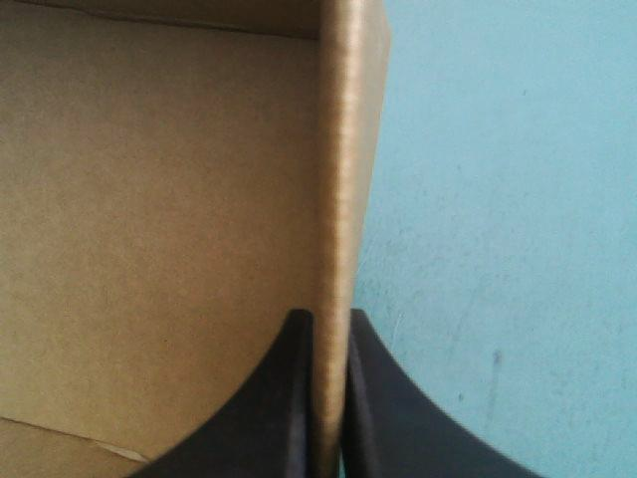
Distance (the spot at (x=500, y=193), the spot at (x=435, y=156)) (inches) = 2.2
spatial distance the spot at (x=366, y=288) to the spot at (x=574, y=159) (inches) = 7.5
depth of the spot at (x=435, y=156) (inches) = 15.2
the spot at (x=584, y=25) ↔ the spot at (x=548, y=262) distance (inches) = 8.3
